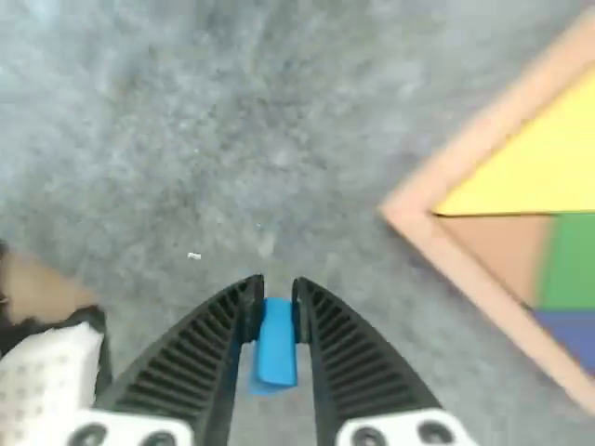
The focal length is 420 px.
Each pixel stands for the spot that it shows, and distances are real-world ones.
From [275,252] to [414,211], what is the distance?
0.052 m

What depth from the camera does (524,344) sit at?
16.3 centimetres

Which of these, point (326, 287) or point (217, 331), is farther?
point (326, 287)

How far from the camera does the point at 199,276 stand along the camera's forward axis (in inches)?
6.32

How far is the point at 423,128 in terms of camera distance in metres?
0.141

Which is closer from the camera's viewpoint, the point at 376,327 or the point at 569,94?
the point at 569,94

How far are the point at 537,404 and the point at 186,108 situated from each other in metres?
0.180

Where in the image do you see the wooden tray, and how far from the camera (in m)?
(465, 265), 0.153 m

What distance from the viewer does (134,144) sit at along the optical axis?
0.475 ft

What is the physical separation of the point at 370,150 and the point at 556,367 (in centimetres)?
11.5

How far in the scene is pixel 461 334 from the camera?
16.4cm

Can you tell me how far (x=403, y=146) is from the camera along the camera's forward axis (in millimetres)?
143

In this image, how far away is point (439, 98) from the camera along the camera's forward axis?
0.138 m

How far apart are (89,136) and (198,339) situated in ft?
0.288

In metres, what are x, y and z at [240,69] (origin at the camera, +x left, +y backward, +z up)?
(0.017, -0.135, 0.048)

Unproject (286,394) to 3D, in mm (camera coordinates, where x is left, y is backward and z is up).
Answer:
(3, -178, -73)

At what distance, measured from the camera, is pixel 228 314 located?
0.111 metres

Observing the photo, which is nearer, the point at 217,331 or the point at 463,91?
the point at 217,331
